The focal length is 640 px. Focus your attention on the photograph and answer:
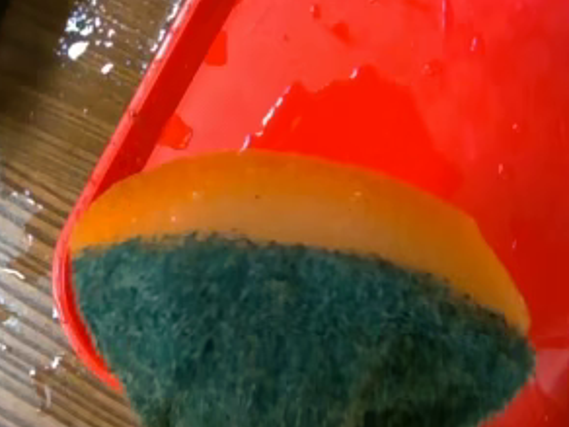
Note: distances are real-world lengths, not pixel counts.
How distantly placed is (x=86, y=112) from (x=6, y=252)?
0.064 m

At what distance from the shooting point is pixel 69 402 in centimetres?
25.5

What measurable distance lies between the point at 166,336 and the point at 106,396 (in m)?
0.205

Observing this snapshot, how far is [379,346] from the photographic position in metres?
0.072

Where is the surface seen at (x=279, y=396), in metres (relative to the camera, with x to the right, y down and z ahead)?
(-0.001, 0.020, 0.068)

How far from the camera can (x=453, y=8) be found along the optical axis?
23.4cm

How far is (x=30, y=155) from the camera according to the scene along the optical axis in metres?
0.236

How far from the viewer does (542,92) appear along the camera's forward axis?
0.242 m

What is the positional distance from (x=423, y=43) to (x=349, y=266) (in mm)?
183

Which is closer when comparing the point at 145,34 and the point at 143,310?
the point at 143,310

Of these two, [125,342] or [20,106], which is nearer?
[125,342]

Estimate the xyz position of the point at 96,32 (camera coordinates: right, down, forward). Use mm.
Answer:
(-68, -65, 229)

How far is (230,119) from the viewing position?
0.776 ft

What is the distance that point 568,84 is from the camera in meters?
0.242

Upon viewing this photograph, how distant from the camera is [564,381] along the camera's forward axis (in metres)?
0.264

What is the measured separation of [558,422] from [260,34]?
20.0 cm

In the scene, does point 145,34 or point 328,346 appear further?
point 145,34

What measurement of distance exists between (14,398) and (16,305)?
1.63 inches

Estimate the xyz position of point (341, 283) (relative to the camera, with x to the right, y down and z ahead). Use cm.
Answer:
(0.6, 0.8, 7.0)

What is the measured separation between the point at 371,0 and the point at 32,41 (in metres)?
0.123

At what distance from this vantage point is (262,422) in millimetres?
68
